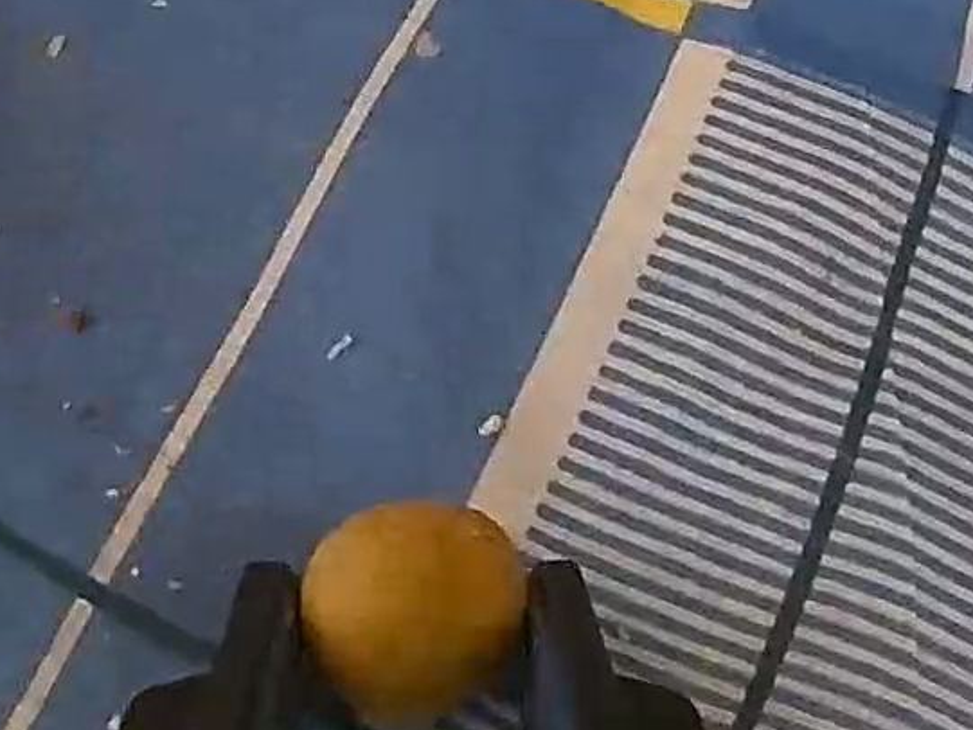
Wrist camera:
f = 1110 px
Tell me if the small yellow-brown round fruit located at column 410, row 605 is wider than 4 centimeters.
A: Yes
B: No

B

